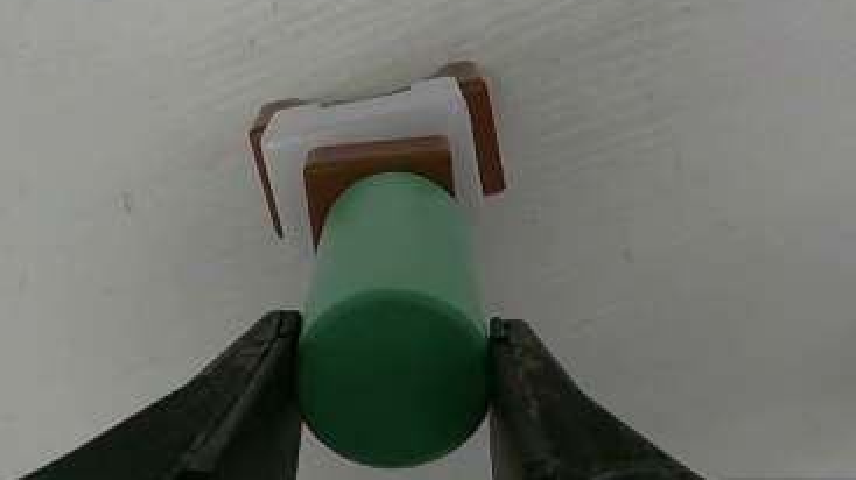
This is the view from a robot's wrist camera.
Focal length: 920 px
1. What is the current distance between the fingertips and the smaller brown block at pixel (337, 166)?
4.8 centimeters
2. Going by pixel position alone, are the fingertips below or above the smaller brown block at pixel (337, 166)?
below
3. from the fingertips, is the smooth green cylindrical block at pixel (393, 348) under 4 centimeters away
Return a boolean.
true
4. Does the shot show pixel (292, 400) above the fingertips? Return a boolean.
false
